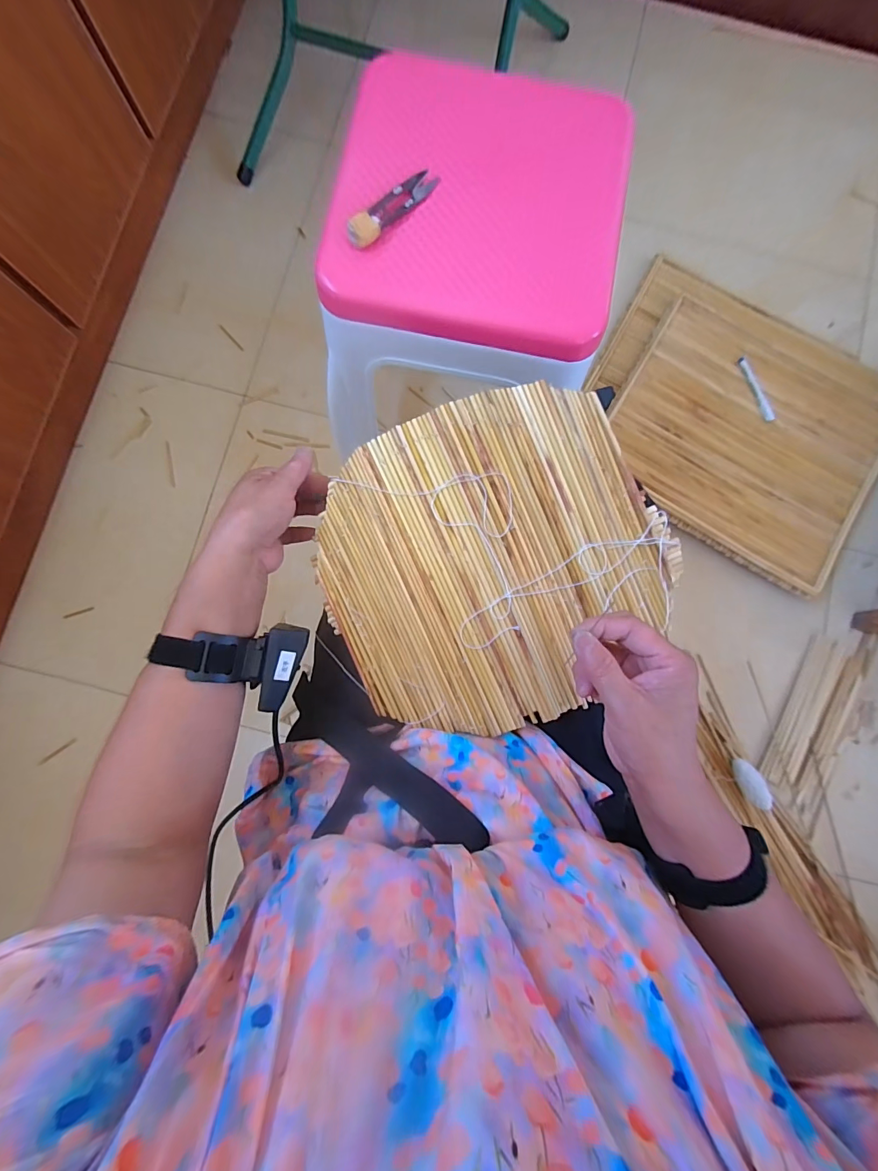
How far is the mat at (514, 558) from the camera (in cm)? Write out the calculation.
Edge pixels: (316, 572), (668, 574)
Real span ≈ 30.5 cm
Span in the image = √((668 − 316)² + (574 − 572)²) = 352 px
Focal length ≈ 420 px
Depth = focal length × real span / span in the image = 420 × 30.5 / 352 = 36.4 cm
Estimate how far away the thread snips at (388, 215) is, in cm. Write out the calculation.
Edge pixels: (349, 241), (430, 174)
Real span ≈ 8.9 cm
Span in the image = √((430 − 349)² + (241 − 174)²) = 105 px
Depth = focal length × real span / span in the image = 420 × 8.9 / 105 = 35.6 cm
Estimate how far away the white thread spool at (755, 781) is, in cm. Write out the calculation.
Edge pixels: (736, 757), (768, 812)
Real span ≈ 10.7 cm
Span in the image = √((768 − 736)² + (812 − 757)²) = 64 px
Depth = focal length × real span / span in the image = 420 × 10.7 / 64 = 70.2 cm
